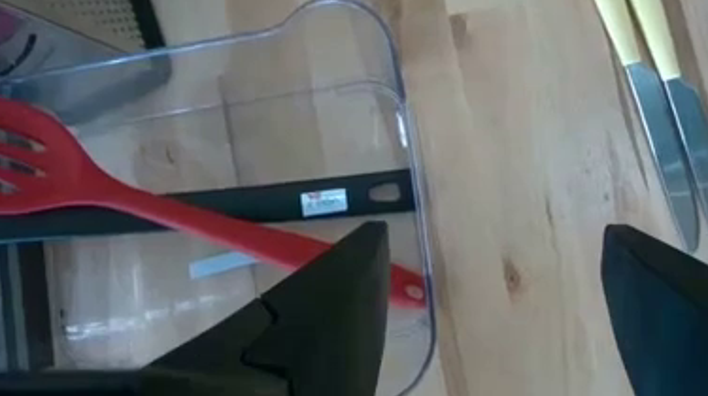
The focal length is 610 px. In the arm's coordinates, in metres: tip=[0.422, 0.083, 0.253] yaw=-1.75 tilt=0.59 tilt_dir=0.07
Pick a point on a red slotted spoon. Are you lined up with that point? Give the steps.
Red slotted spoon: pixel (42, 165)
Where the gripper would land: (532, 269)
Error right in the image ≈ -0.236 m
Error up in the image ≈ 0.051 m
Image right, in the arm's axes = (cos(yaw), sin(yaw)) = (cos(-1.75), sin(-1.75)) = (-0.178, -0.984)
Image up, in the arm's axes = (-sin(yaw), cos(yaw)) = (0.984, -0.178)
Move = error right · image right + error up · image up = -0.236 · (-0.178, -0.984) + 0.051 · (0.984, -0.178) = (0.092, 0.223) m
Target = tip + move = (0.422, 0.083) + (0.092, 0.223) = (0.514, 0.306) m
Length of the move = √(0.092² + 0.223²) = 0.241 m
Lined up (within 0.02 m)? 0.241 ≥ 0.02, so no
